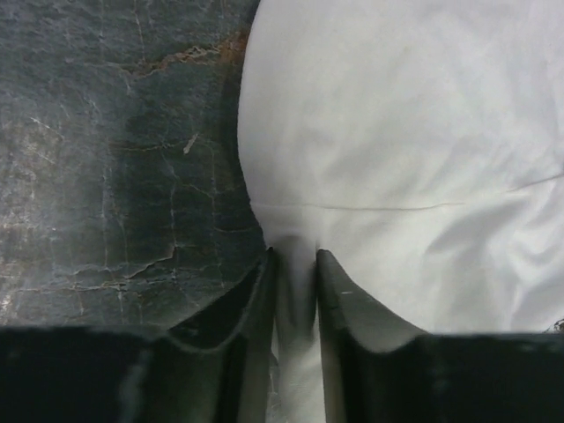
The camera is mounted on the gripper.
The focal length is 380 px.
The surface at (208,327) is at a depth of 7.8 cm.
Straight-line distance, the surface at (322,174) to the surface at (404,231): 5.1 cm.
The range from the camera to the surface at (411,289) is 18.2 cm.
